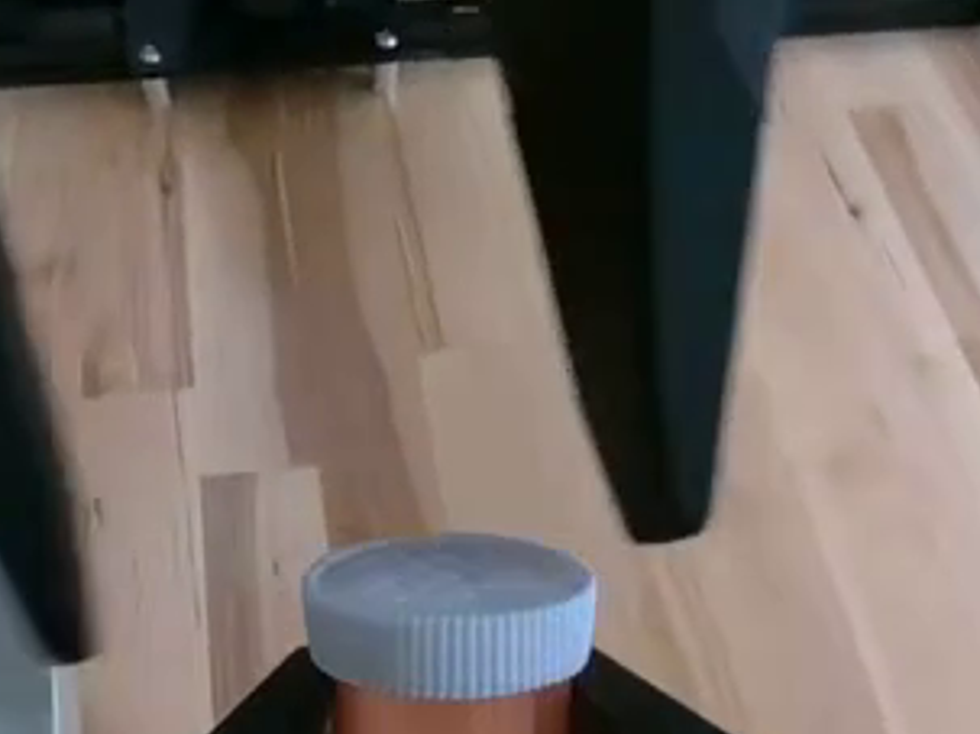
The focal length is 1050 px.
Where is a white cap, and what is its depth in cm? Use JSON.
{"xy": [451, 615], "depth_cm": 9.0}
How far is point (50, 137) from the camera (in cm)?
47.0
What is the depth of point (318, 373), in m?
0.411
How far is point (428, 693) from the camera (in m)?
0.090
